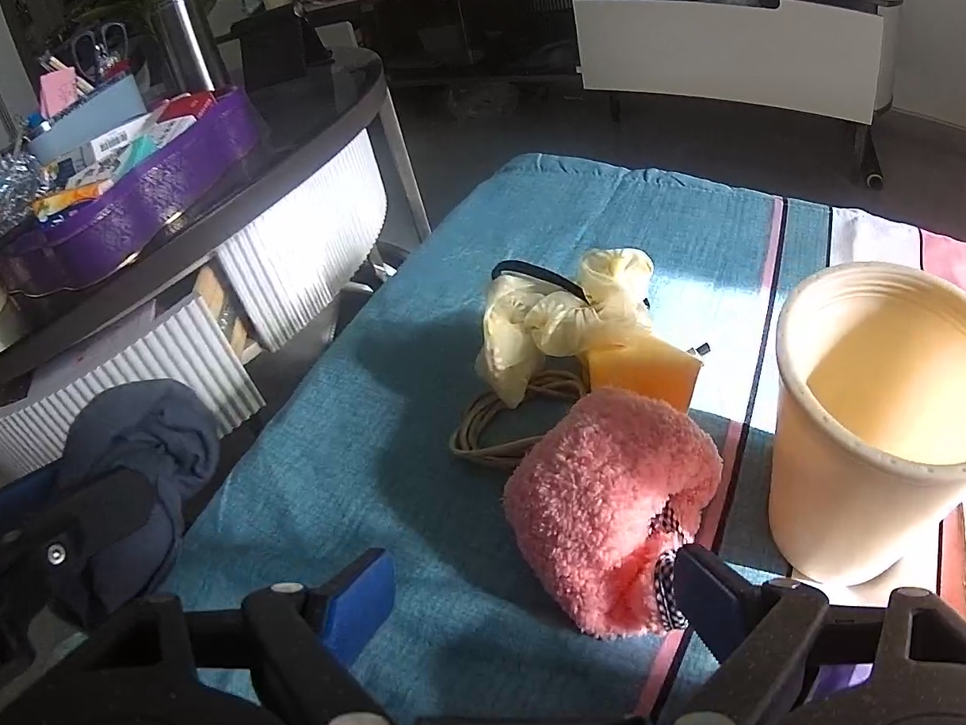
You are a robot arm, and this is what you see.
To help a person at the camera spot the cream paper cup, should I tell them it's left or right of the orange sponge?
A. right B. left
A
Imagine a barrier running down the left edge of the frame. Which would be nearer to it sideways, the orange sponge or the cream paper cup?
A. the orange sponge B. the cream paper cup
A
